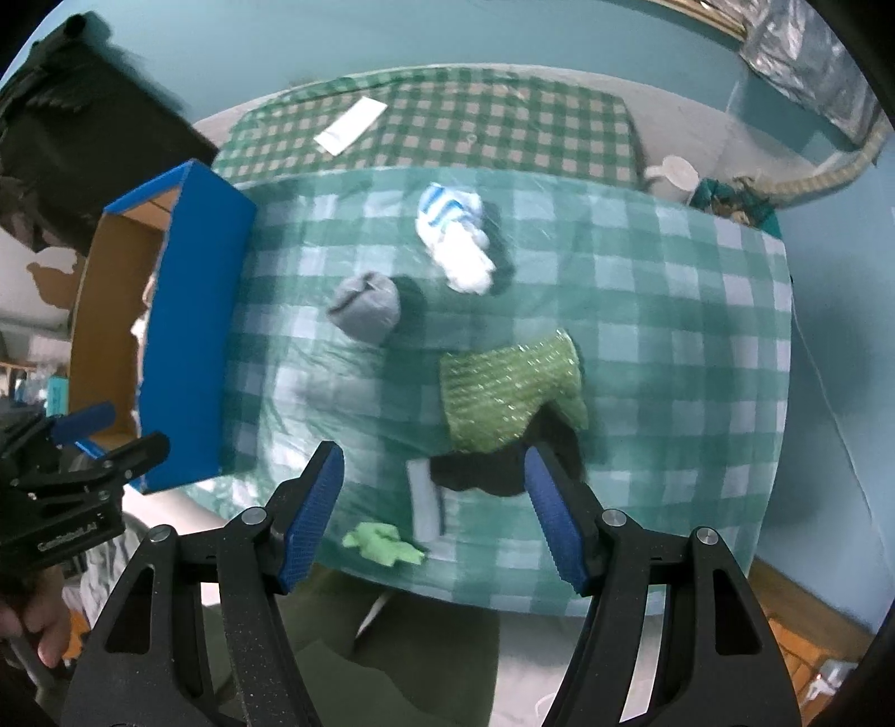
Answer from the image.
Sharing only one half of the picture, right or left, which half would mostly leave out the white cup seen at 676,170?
Left
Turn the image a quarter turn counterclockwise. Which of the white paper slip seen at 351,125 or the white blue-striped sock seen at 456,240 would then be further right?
The white blue-striped sock
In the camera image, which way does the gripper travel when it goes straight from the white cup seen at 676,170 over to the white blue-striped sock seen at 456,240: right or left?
Left
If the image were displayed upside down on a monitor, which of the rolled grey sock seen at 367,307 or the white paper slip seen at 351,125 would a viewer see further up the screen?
The rolled grey sock
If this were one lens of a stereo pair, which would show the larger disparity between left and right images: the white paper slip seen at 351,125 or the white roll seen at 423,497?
The white roll
